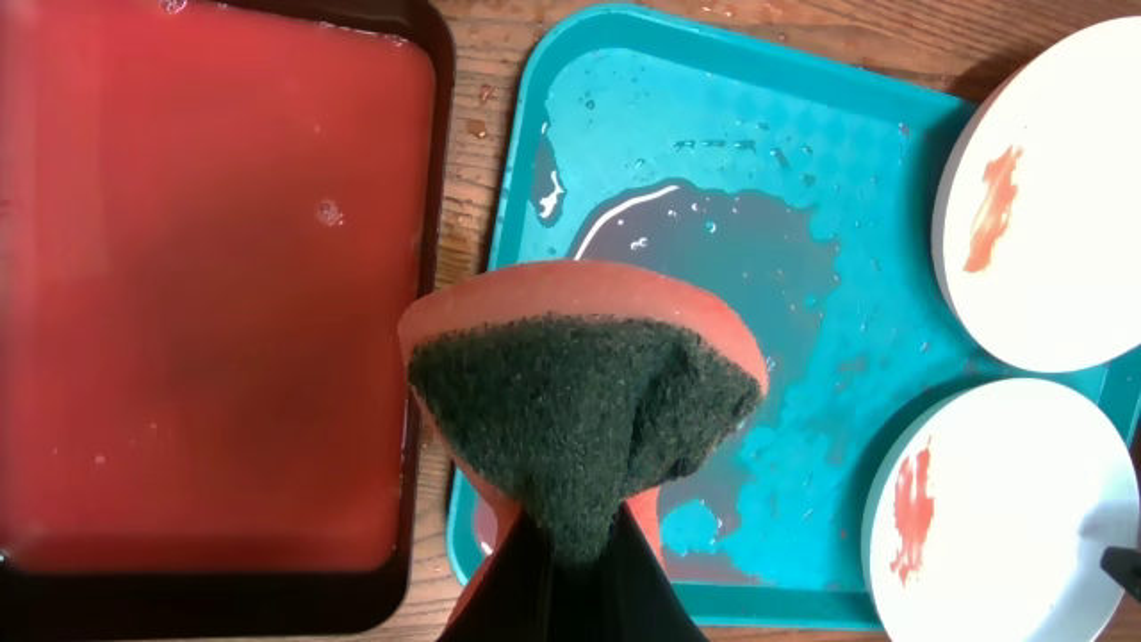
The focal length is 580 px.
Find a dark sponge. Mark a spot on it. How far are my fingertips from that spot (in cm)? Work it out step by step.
Where the fingertips would meet: at (567, 527), depth ~ 9.5 cm
Dark sponge: at (583, 407), depth ~ 7.7 cm
Forward = object depth - fingertip depth = 7.7 - 9.5 = -1.8 cm
Right of the fingertips ~ 0.2 cm
Down from the fingertips ~ -2.2 cm
Distance = sqrt(forward**2 + right**2 + down**2) = sqrt((-1.8)**2 + 0.2**2 + (-2.2)**2) = 2.8 cm
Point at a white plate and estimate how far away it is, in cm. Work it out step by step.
Location: (1036, 257)
Edges: (1036, 59), (1036, 370)
Size in pixels = 370 - 59 = 311 px
Physical size ~ 17.1 cm
Depth = focal length * physical size / size in pixels = 580 * 17.1 / 311 = 31.9 cm
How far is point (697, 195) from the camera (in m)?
0.296
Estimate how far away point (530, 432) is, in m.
0.078
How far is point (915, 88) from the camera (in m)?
0.299
